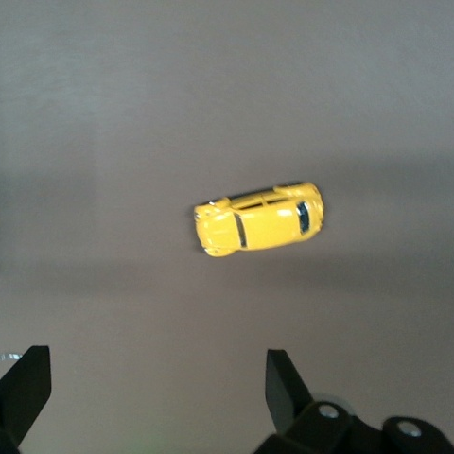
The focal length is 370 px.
What planar nudge makes the fingers point straight at the yellow beetle car? Reply in plain English.
Answer: Roughly 3.4 in right and 2.5 in up.
What's the camera's distance to the yellow beetle car? Reply in plain English.
Answer: Close to 11.2 in.
